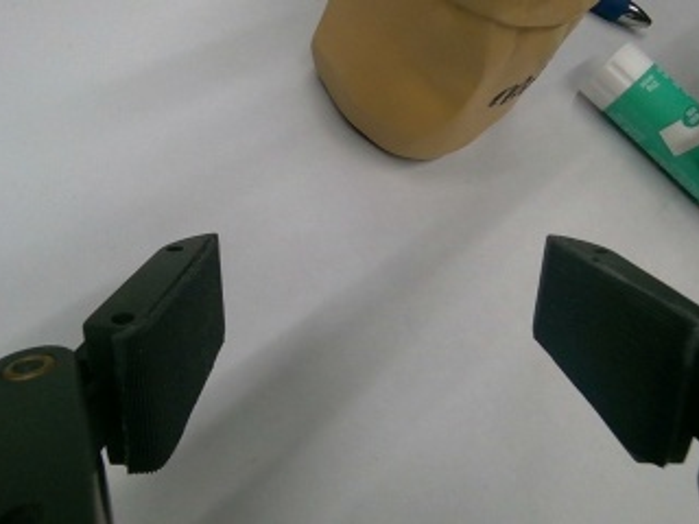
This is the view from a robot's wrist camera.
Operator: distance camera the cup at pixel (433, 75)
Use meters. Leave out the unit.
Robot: 0.137
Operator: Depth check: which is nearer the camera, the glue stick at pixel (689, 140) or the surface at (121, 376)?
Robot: surface at (121, 376)
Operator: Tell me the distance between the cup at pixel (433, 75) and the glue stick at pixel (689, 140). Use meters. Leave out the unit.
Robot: 0.121
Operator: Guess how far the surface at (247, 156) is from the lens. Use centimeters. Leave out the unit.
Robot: 15.7
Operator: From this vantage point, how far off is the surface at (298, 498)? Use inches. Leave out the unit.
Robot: 4.9
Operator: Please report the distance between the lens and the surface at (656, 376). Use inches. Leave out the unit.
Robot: 2.9
